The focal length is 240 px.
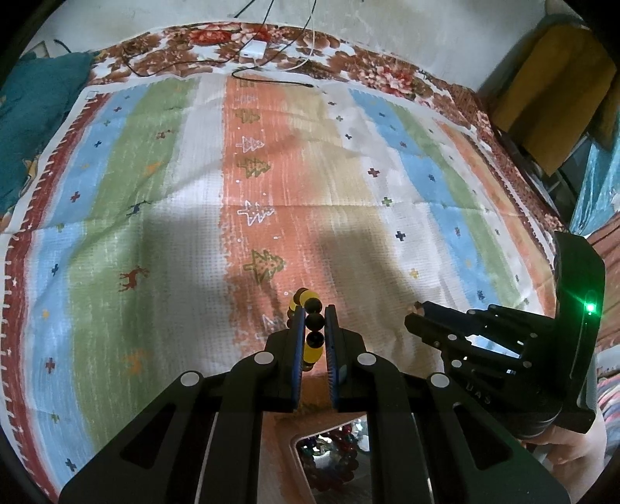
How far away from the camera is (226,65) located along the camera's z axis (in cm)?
43.4

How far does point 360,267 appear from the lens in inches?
10.89

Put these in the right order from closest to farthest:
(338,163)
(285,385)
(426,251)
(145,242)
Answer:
(285,385), (145,242), (426,251), (338,163)

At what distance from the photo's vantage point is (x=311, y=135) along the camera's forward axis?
37.0 cm

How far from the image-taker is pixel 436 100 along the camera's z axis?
0.712 m

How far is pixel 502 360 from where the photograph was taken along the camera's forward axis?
0.340 feet

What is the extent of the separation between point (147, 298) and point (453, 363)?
0.256m

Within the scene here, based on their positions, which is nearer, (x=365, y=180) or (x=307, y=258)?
(x=307, y=258)

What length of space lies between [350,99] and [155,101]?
1.455ft

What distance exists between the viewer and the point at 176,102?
1.056ft

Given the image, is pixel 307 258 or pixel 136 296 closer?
pixel 136 296

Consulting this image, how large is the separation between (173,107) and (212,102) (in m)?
0.074

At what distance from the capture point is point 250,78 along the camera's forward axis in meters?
0.402

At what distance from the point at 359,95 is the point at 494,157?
0.682 m

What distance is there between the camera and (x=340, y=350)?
8.6 cm

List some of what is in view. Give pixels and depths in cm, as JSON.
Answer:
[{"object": "striped cloth", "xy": [193, 193], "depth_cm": 24.2}]

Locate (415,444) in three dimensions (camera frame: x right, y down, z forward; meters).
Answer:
(0.025, 0.046, 0.040)

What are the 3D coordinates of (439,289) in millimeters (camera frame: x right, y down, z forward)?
(174, 46, 296)
